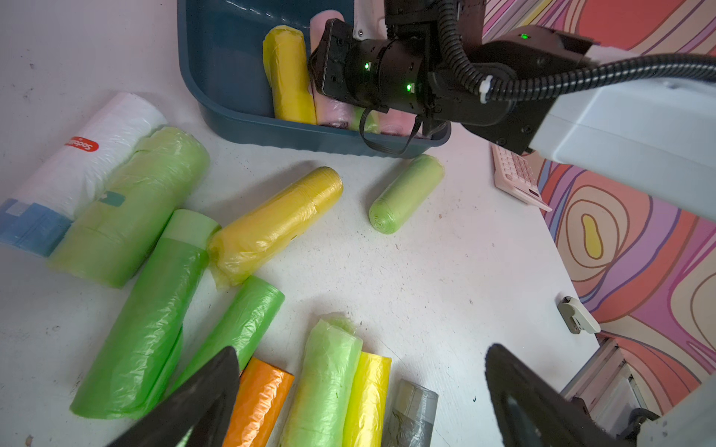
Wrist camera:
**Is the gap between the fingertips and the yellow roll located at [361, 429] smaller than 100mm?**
No.

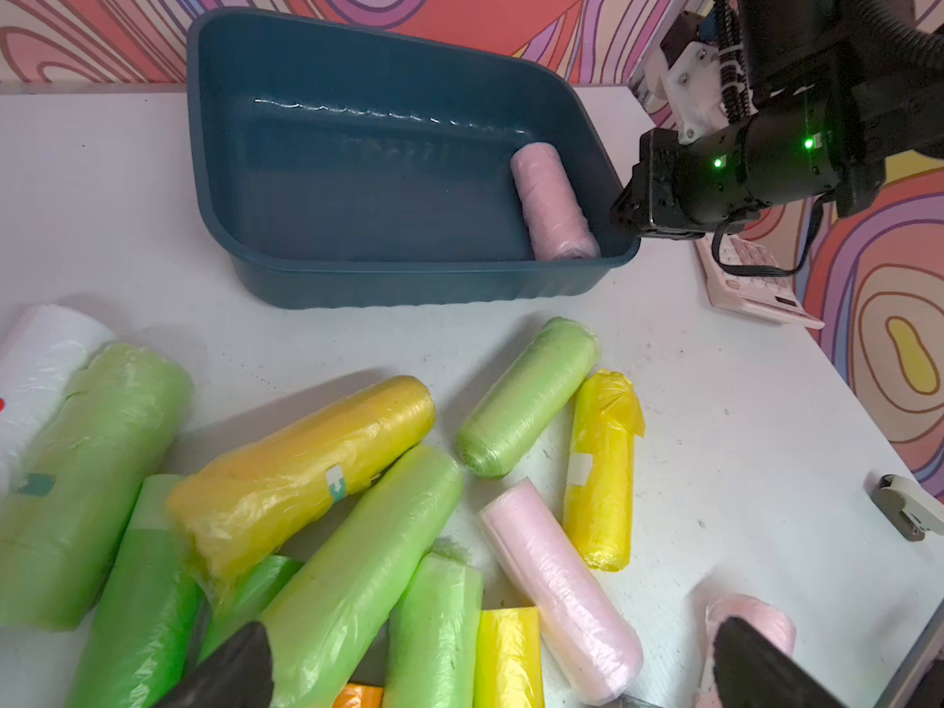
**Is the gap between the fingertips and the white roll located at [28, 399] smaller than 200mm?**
No.

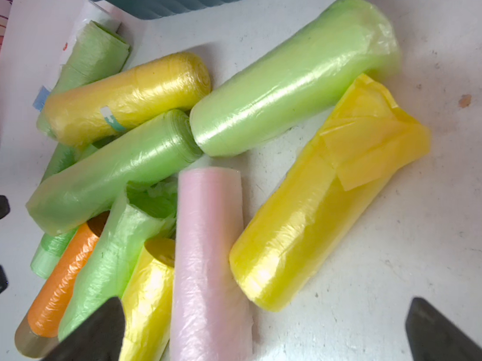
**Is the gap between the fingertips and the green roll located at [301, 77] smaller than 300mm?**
Yes.

